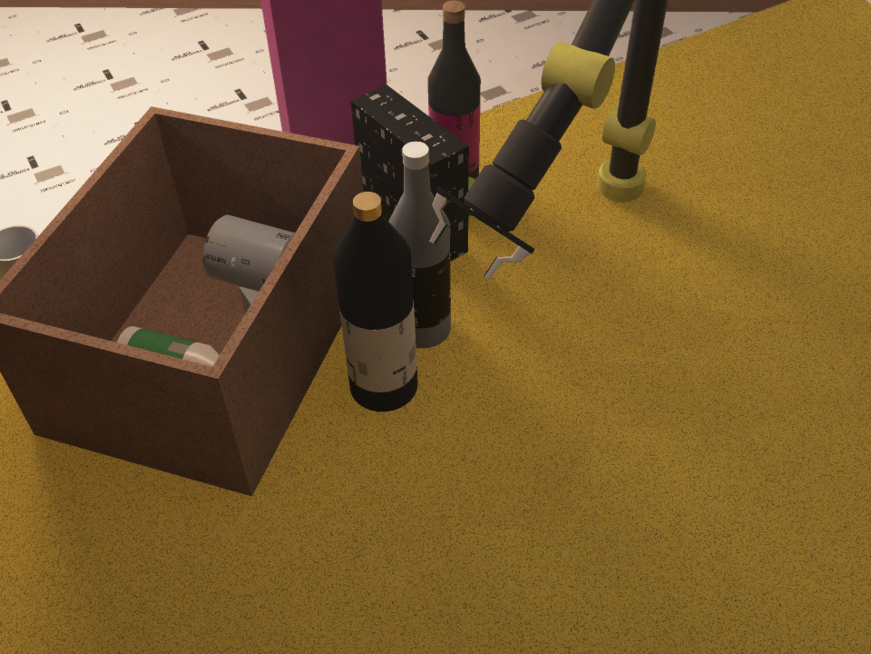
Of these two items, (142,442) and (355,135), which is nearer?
(142,442)

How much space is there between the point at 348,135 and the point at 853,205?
5.591 feet

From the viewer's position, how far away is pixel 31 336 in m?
1.066

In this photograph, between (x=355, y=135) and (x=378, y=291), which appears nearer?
(x=378, y=291)

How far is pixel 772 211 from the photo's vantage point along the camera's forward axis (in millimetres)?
1492

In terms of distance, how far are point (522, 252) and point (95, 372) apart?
0.482 meters

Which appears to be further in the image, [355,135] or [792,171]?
[792,171]

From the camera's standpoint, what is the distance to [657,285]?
1392mm

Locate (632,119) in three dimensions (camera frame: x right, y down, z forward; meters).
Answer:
(0.282, -0.297, 1.415)

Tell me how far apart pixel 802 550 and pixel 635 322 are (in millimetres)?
375

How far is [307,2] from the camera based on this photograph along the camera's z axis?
254.3 cm

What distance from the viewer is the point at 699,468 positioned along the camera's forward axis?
46.70 inches

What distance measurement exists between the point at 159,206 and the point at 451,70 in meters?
0.449

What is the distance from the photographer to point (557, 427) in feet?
4.038

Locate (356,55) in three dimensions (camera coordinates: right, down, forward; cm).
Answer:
(-21.9, -74.7, 273.0)

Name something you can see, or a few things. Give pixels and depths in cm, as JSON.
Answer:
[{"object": "jar", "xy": [243, 251], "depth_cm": 125.0}]

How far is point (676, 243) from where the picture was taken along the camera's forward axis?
4.752ft

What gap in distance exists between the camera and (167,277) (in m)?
1.418
